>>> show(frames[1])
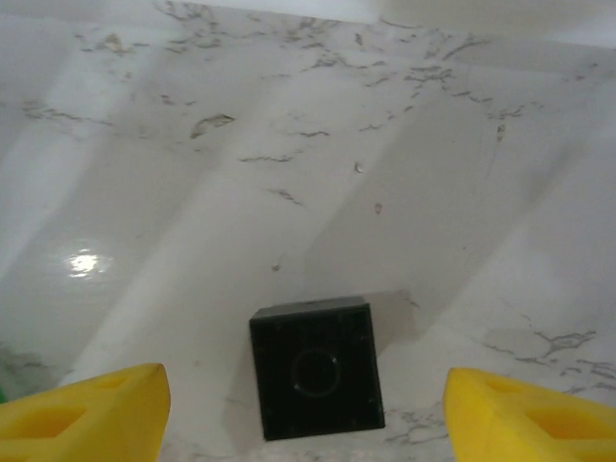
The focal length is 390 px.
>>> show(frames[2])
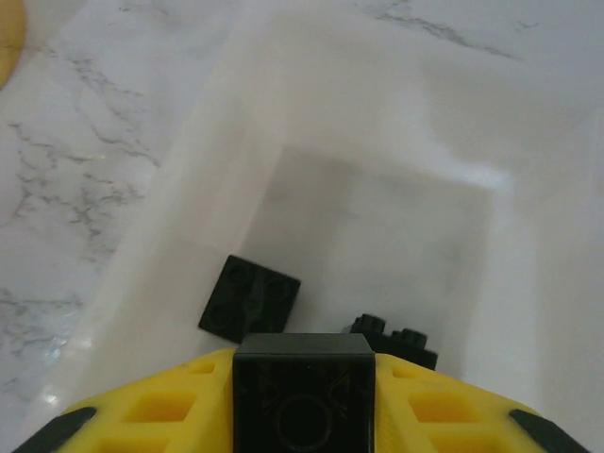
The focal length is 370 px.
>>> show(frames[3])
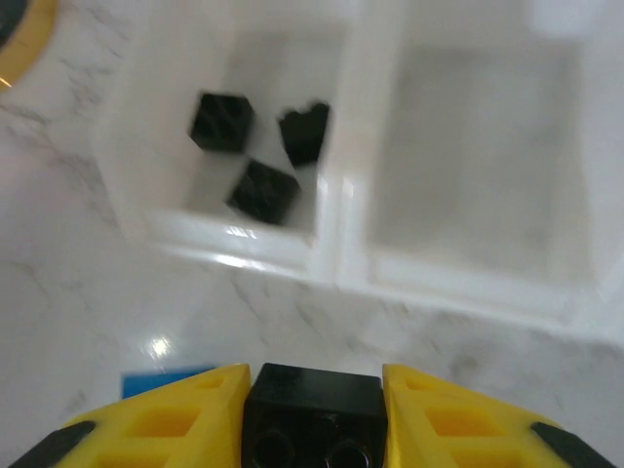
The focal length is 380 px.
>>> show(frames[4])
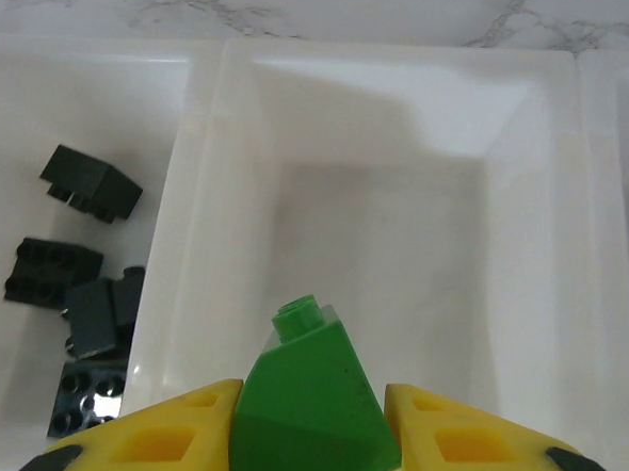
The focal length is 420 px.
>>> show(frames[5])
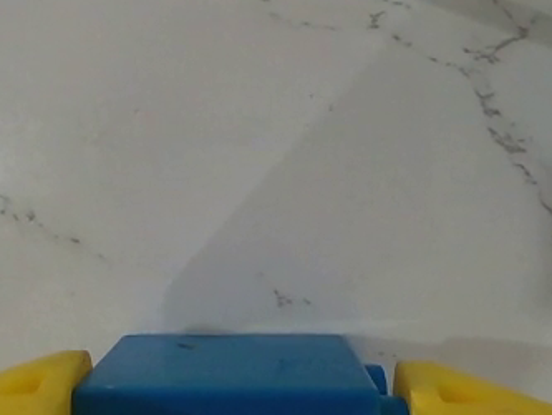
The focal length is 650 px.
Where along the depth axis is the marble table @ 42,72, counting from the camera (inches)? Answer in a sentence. From the lens, the marble table @ 42,72 is about 4.5 inches away.
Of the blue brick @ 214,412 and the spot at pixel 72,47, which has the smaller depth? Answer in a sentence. Of the blue brick @ 214,412 and the spot at pixel 72,47, the camera is closer to the blue brick @ 214,412.
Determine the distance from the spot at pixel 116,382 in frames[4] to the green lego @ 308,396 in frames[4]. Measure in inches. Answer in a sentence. The distance separating the spot at pixel 116,382 in frames[4] and the green lego @ 308,396 in frames[4] is roughly 5.2 inches.
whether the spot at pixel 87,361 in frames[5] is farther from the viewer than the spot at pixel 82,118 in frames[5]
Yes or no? no
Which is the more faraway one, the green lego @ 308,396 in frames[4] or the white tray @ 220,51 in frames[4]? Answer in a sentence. Between the green lego @ 308,396 in frames[4] and the white tray @ 220,51 in frames[4], the object deeper in the scene is the white tray.
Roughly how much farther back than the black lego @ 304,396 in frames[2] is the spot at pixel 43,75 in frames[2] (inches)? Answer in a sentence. Along the optical axis, the spot at pixel 43,75 in frames[2] lies beyond the black lego @ 304,396 in frames[2] by 4.7 inches.
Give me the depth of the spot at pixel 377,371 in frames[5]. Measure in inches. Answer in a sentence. The spot at pixel 377,371 in frames[5] sits 4.4 inches from the camera.
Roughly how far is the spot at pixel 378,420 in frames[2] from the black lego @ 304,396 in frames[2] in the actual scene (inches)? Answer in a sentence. Between the spot at pixel 378,420 in frames[2] and the black lego @ 304,396 in frames[2], the distance is 0.7 inches.
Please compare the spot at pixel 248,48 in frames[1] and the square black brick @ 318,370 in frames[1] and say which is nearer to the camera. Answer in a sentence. The spot at pixel 248,48 in frames[1] and the square black brick @ 318,370 in frames[1] differ in depth, and the closer of them is the square black brick @ 318,370 in frames[1].
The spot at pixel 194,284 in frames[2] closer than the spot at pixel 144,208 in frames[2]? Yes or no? no
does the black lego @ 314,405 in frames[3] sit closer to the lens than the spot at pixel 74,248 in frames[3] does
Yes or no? yes
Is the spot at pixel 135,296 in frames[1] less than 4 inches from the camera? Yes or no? no
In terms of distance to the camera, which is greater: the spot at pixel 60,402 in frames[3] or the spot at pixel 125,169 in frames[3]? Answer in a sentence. Of the spot at pixel 60,402 in frames[3] and the spot at pixel 125,169 in frames[3], the more remote from the camera is the spot at pixel 60,402 in frames[3].
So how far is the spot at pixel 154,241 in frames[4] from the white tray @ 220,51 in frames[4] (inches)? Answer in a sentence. The white tray @ 220,51 in frames[4] lies at a distance from the spot at pixel 154,241 in frames[4] of about 2.8 inches.
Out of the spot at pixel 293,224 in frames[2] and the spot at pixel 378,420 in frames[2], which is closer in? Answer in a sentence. Depth-wise, of the spot at pixel 293,224 in frames[2] and the spot at pixel 378,420 in frames[2], the nearer is the spot at pixel 378,420 in frames[2].
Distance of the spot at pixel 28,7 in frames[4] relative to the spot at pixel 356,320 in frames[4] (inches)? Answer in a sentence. distance from the spot at pixel 356,320 in frames[4] to the spot at pixel 28,7 in frames[4] is roughly 11.2 inches
